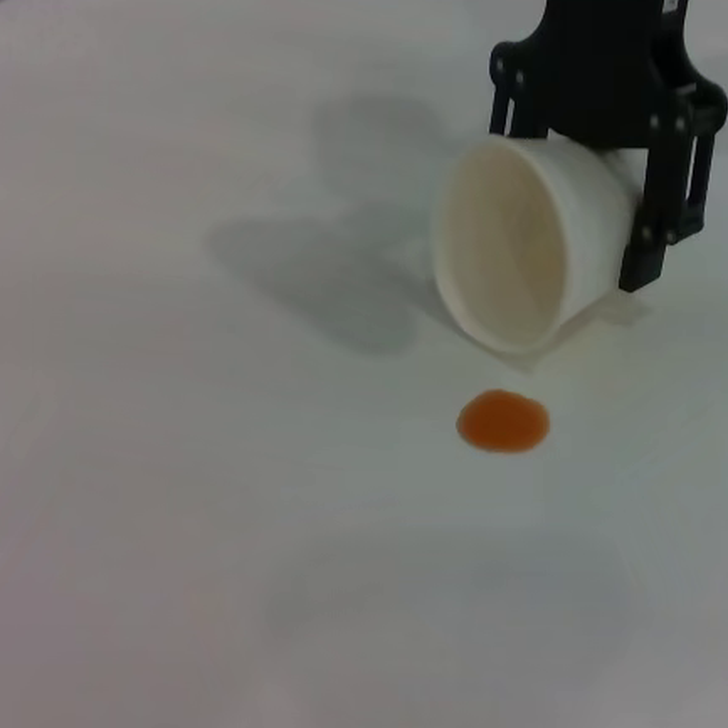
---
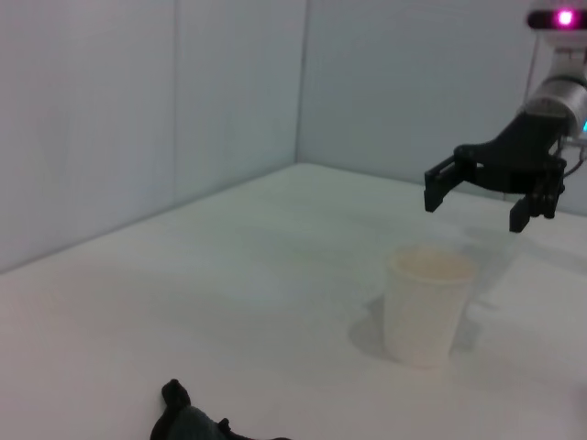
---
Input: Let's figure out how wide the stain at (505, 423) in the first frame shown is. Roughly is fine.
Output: About 3 cm
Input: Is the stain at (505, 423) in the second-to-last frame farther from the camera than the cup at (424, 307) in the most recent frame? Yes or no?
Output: No
